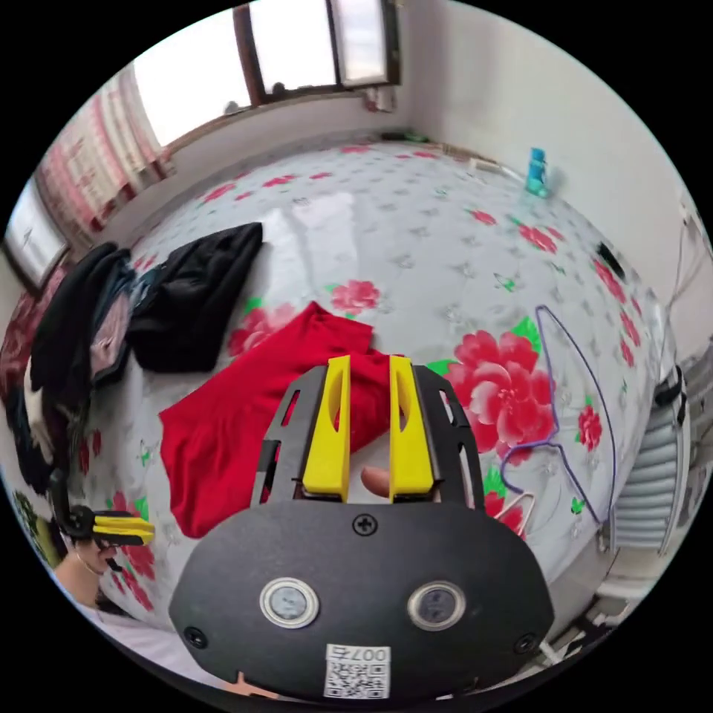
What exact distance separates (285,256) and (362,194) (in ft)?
0.96

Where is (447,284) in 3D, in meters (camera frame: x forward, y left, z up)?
(0.314, -0.151, 0.131)

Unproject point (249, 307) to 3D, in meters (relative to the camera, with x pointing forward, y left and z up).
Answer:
(0.321, 0.184, 0.095)

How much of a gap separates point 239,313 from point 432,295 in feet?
1.06

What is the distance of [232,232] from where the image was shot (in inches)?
12.87

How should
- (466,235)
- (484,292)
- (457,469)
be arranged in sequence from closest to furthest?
(457,469)
(484,292)
(466,235)

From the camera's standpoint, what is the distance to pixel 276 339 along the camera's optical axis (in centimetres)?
27.5

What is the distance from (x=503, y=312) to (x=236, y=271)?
45.7cm

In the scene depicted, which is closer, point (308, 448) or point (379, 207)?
point (308, 448)

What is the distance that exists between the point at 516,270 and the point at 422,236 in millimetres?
209

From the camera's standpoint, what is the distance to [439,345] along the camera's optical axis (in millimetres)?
275

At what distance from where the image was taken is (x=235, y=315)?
31.8cm

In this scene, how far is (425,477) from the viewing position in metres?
0.06

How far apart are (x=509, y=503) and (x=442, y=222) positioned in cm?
53.6

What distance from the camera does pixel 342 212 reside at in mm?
413

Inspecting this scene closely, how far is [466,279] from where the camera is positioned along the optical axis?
0.32m

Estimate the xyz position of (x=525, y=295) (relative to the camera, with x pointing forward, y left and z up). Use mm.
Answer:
(300, -316, 127)

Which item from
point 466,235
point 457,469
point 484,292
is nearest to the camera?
point 457,469

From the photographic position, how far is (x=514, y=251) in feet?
1.14

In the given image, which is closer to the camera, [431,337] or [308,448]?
[308,448]

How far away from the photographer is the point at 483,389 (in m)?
0.25

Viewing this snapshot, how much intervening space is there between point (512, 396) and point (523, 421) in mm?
38
